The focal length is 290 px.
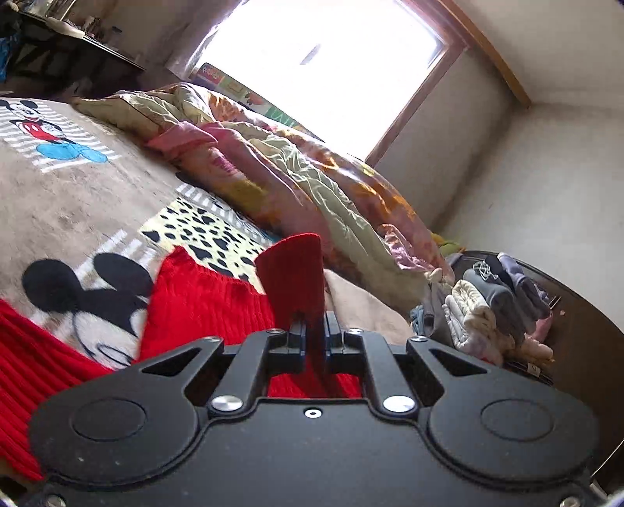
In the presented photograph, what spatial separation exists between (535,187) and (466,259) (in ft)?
2.345

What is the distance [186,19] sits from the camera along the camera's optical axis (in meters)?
1.231

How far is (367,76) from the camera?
172.7 centimetres

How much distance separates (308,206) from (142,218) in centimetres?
52.0

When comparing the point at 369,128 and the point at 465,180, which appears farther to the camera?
the point at 465,180

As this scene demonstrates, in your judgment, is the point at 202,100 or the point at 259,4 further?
the point at 259,4

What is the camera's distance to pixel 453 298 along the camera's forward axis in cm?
70.3

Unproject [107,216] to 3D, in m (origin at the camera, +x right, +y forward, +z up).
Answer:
(-0.280, 0.317, 0.048)

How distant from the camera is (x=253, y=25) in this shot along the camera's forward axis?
142.2cm

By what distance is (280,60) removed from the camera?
156.9cm

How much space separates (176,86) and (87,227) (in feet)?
3.071

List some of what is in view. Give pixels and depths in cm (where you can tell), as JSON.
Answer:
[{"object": "bright window", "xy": [332, 59]}, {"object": "dark desk", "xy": [78, 51]}, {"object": "crumpled quilt", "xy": [312, 183], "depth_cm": 89.7}]

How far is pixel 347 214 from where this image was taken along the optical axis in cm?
90.5

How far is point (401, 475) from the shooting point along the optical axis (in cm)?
4.0

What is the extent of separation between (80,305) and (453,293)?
0.781 metres

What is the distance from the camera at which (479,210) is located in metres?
1.858

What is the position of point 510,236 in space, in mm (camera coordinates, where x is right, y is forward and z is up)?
(1227, 1529, 100)

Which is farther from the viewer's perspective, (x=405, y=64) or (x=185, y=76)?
(x=405, y=64)
